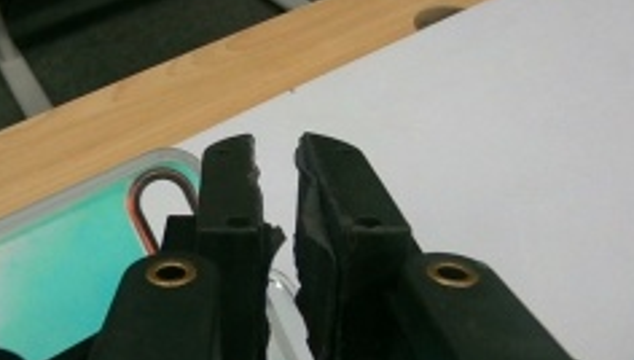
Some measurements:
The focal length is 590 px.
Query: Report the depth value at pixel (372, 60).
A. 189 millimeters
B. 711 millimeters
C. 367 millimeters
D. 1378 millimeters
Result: C
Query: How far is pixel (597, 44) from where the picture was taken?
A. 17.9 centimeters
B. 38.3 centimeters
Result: B
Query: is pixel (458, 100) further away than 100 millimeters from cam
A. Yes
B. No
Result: A
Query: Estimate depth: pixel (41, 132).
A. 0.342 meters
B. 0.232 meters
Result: A
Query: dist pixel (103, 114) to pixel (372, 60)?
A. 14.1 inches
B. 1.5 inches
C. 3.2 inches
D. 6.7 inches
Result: D
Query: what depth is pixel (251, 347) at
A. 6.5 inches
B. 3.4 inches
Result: B
